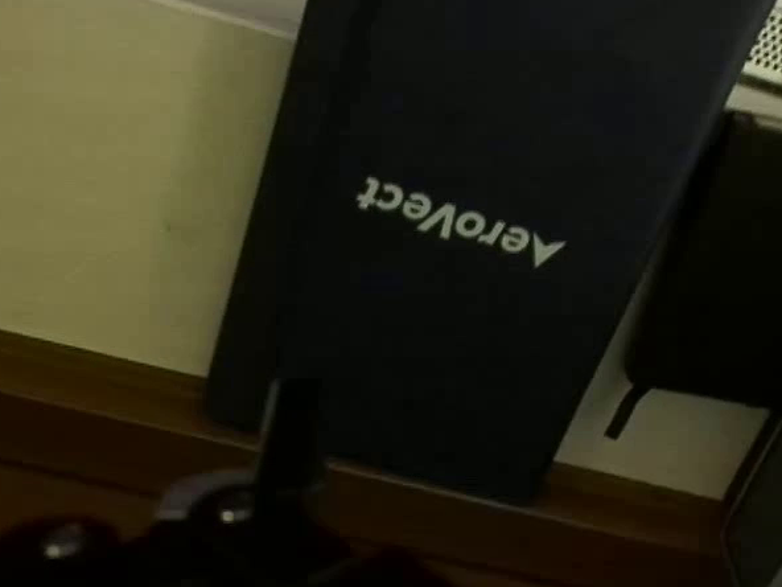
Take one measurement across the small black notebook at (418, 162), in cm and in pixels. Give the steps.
Physical size ~ 13.9 cm
Endpoints: (276, 120), (658, 235)
Size in the image = sqrt((658 - 276)**2 + (235 - 120)**2) = 399 px
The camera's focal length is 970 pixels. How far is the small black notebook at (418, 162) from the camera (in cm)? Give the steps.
Distance = focal length * physical size / size in the image = 970 * 13.9 / 399 = 33.8 cm
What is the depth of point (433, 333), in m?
0.359
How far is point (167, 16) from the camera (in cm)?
32.4
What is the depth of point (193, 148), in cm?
34.5
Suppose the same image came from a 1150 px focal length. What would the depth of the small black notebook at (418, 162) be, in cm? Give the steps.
Distance = focal length * physical size / size in the image = 1150 * 13.9 / 399 = 40.1 cm
